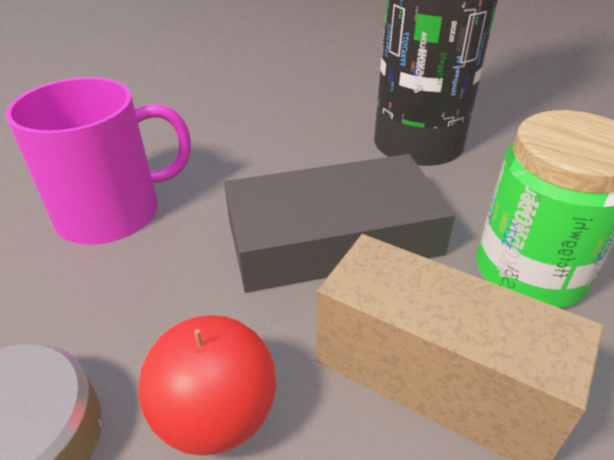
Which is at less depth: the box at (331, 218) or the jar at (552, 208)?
jar
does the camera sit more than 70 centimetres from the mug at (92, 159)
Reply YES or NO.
NO
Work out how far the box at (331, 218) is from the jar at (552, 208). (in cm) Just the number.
13.8
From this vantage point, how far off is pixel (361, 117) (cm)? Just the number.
54.3
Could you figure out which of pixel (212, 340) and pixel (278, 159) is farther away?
pixel (278, 159)
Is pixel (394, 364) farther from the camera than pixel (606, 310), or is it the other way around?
pixel (606, 310)
